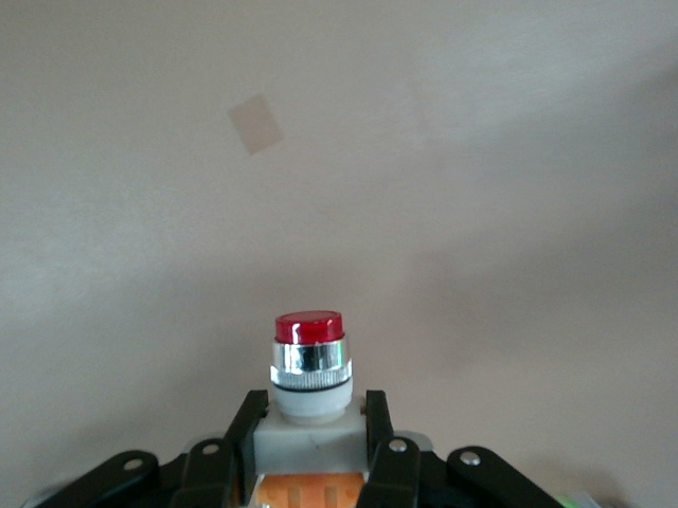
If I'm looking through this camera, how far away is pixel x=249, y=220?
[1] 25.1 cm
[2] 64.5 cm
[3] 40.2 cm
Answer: [1] 25.1 cm
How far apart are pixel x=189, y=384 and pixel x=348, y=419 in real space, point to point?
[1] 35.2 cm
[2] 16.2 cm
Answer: [2] 16.2 cm
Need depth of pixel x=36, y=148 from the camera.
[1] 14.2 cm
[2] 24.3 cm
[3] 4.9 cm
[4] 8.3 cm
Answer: [2] 24.3 cm
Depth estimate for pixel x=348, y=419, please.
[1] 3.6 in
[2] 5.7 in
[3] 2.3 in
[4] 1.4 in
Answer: [2] 5.7 in
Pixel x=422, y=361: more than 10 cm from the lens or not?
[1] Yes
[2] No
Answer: [1] Yes
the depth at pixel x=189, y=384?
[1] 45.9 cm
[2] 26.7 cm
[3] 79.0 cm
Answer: [2] 26.7 cm
